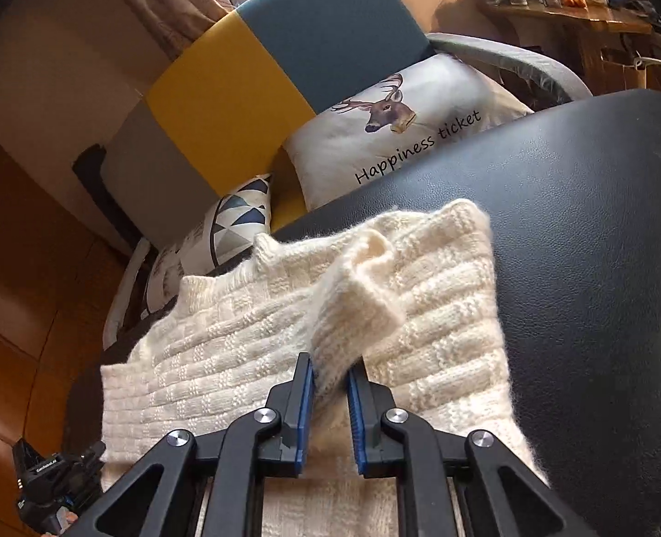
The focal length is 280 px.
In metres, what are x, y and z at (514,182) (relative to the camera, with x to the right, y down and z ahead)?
(0.139, -0.068, 0.177)

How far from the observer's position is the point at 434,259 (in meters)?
0.151

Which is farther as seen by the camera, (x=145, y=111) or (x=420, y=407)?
(x=145, y=111)

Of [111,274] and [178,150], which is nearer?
[178,150]

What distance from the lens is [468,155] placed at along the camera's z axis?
0.219 metres

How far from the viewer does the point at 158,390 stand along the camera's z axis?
0.745ft

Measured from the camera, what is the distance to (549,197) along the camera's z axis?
0.153 metres

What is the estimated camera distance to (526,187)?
16.8cm

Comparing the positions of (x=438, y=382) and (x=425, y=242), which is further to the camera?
(x=425, y=242)

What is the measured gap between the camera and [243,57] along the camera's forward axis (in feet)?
1.830

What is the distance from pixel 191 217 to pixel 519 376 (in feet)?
3.088

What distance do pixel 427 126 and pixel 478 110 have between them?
0.365ft

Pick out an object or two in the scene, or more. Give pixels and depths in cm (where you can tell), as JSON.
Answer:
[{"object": "armchair", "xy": [253, 97], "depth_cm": 62.7}, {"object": "cream knit sweater", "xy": [289, 345]}, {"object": "black padded table", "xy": [612, 285]}, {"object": "deer-print cushion", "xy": [394, 133], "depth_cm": 48.1}, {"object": "cluttered wooden shelf", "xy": [565, 5]}]

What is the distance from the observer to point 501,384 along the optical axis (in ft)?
0.357

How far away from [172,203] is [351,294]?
893mm

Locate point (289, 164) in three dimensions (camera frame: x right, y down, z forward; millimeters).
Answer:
(-111, -285, 740)

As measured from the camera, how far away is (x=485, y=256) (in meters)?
0.140

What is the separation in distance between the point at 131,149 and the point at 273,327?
0.885 m
